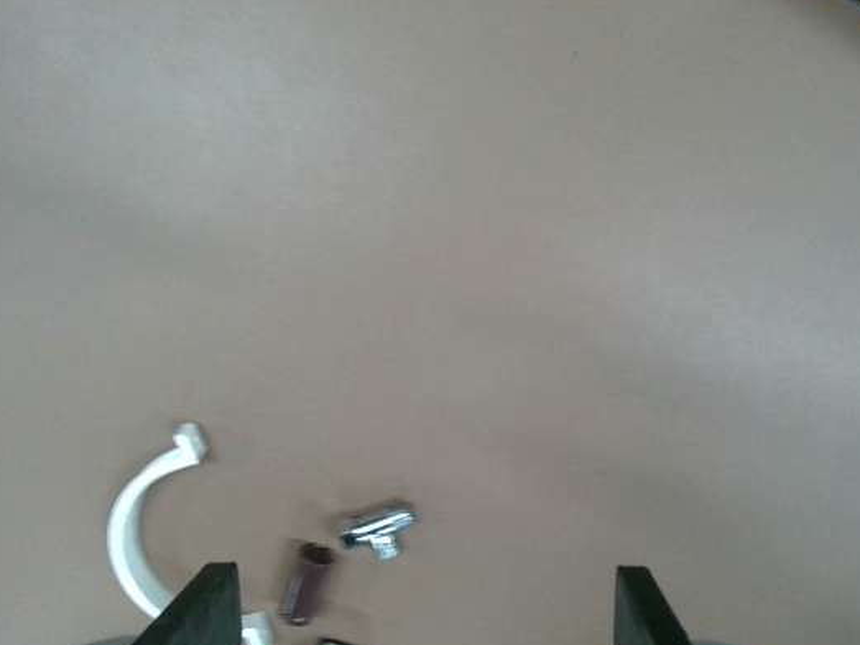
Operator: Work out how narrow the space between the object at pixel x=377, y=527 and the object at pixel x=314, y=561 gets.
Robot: 14 millimeters
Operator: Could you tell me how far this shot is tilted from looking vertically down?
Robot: 9°
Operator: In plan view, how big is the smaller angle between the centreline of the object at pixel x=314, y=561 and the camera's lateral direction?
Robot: 70°
